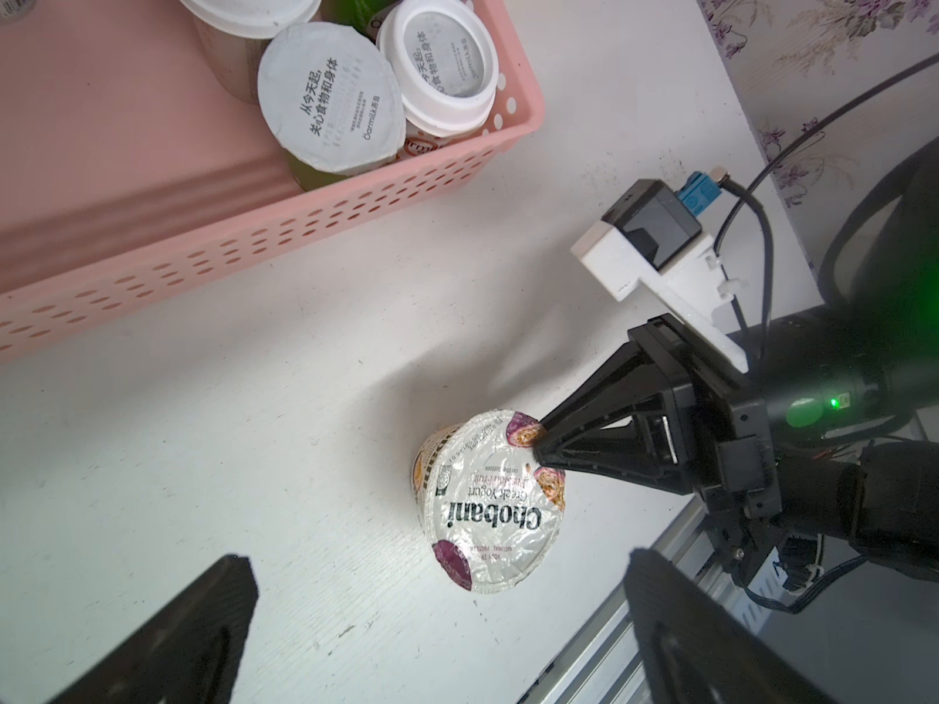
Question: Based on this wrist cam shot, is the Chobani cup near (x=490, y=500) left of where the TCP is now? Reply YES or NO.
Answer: NO

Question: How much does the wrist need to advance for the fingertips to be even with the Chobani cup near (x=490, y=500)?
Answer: roughly 9.2 centimetres

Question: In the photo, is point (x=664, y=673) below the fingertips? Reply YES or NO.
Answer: YES

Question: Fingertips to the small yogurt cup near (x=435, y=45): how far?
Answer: roughly 24.1 centimetres

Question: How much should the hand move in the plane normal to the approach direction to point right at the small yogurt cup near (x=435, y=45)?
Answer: 0.4 centimetres left / 12.9 centimetres up

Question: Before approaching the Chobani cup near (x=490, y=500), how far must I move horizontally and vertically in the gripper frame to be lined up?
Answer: 2.6 centimetres right / 7.7 centimetres down

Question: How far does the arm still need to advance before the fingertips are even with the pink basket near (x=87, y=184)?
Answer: roughly 16.5 centimetres

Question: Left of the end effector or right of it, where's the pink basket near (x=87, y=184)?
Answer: left

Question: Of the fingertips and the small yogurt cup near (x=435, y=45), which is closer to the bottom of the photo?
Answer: the fingertips

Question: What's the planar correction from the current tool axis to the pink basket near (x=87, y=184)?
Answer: 19.2 centimetres left / 6.5 centimetres up

